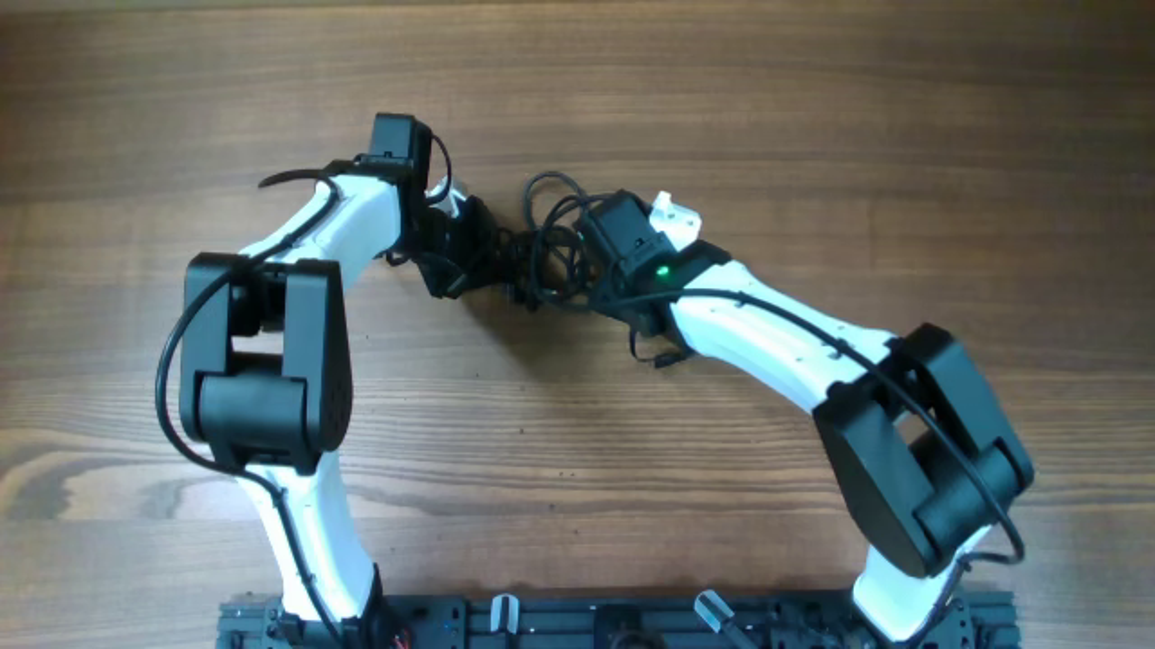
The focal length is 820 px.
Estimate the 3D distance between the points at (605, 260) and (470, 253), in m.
0.187
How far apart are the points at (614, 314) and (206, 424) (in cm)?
41.4
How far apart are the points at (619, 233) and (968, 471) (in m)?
0.333
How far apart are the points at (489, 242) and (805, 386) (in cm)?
42.1
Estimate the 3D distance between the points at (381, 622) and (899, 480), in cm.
45.8
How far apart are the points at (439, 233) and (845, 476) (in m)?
0.480
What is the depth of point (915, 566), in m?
0.475
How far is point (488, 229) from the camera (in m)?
0.842
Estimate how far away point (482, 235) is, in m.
0.845
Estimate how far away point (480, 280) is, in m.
0.880
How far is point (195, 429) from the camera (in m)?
0.523
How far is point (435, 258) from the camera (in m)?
0.830
